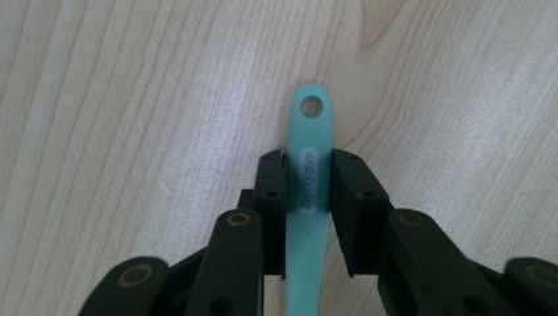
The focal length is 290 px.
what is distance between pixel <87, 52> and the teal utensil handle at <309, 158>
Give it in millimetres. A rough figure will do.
92 millimetres
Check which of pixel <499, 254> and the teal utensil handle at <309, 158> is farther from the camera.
pixel <499, 254>
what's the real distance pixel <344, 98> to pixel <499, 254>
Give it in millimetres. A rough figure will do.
89 millimetres
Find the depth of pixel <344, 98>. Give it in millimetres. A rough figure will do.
107 millimetres
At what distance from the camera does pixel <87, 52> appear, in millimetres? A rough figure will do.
106 millimetres
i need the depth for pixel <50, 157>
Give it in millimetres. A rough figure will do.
112 millimetres
